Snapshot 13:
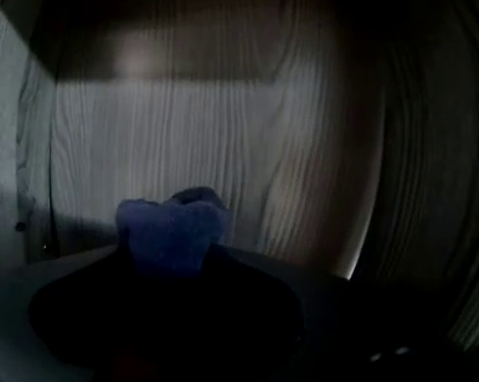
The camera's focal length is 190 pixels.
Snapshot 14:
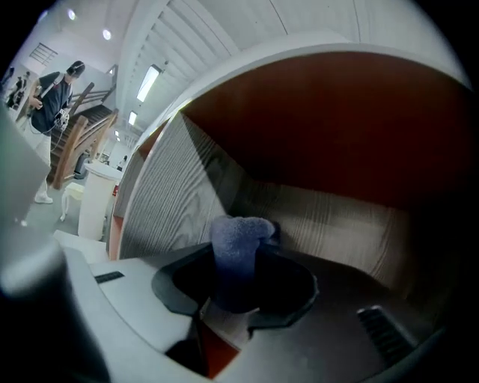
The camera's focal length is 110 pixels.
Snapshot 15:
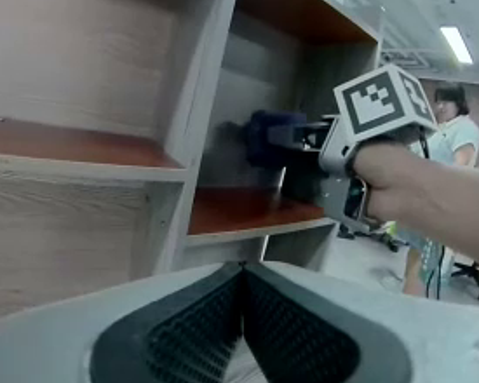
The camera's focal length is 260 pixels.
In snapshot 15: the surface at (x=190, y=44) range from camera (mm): 226
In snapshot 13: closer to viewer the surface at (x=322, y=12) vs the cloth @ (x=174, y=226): cloth @ (x=174, y=226)
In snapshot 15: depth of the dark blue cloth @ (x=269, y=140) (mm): 341
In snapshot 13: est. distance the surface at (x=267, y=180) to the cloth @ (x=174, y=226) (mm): 65
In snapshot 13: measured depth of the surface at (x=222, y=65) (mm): 100
